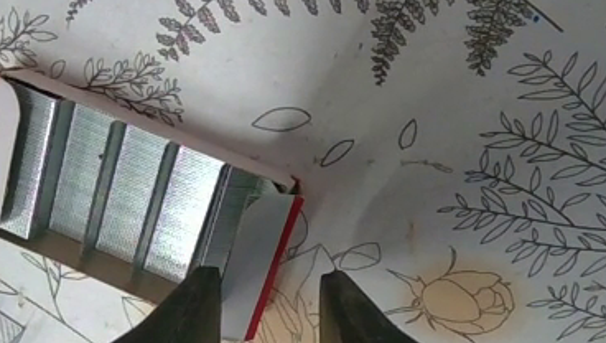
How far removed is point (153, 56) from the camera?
15.1 cm

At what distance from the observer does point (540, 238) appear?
0.147 metres

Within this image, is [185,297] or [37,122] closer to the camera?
[185,297]

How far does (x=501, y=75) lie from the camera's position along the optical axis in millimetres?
138

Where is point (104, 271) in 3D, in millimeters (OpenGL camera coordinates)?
(-47, -23, -164)

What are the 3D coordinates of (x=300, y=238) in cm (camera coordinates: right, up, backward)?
(-0.1, -1.5, -15.8)

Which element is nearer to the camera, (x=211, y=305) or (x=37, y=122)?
(x=211, y=305)

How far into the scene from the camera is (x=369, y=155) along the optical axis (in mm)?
149

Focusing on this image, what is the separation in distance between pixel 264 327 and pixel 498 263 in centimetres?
5.6

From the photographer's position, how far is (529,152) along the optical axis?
14.2 centimetres

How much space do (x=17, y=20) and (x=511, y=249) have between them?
0.117 m

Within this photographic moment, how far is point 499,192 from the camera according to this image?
0.146 meters

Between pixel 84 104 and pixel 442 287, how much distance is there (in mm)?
87

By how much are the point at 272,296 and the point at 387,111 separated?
0.170ft

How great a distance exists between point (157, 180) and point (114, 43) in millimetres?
31

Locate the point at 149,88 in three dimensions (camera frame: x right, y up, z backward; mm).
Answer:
(-33, 18, -154)

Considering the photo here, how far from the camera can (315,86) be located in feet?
0.479

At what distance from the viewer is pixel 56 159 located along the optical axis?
0.518 ft

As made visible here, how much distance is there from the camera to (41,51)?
0.156 m

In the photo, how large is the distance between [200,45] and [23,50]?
4.2 centimetres
